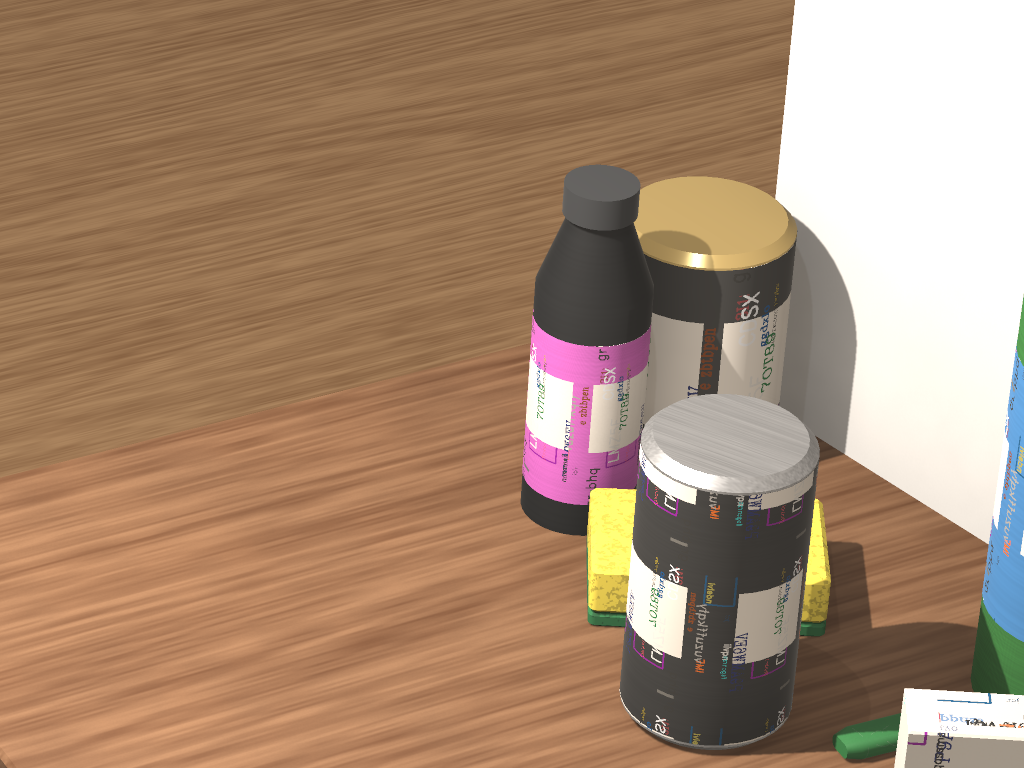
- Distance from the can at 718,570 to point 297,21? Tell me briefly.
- Roughly 2.14 meters.
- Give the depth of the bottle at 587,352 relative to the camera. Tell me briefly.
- Estimated at 1.62 meters.
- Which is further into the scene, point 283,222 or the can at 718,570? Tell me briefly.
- Point 283,222 is further.
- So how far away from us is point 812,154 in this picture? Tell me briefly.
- About 1.69 meters from the camera.
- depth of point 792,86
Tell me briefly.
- 1.69 meters.
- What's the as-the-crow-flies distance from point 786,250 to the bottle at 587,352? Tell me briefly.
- I'd say 0.10 meters.
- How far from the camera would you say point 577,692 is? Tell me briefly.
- That's 1.58 meters.
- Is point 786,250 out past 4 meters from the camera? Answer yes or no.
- no
